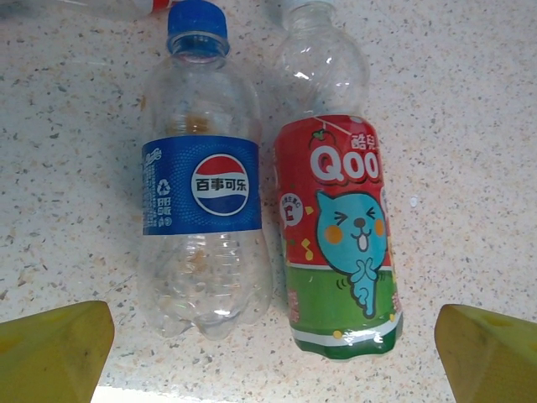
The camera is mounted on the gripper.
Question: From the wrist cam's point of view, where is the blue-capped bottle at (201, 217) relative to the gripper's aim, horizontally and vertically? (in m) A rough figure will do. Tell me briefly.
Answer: 0.03 m to the left and 0.01 m up, roughly.

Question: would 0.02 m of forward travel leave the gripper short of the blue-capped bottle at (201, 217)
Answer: yes

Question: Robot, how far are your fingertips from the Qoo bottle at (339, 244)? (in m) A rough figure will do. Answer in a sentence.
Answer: It's 0.08 m.

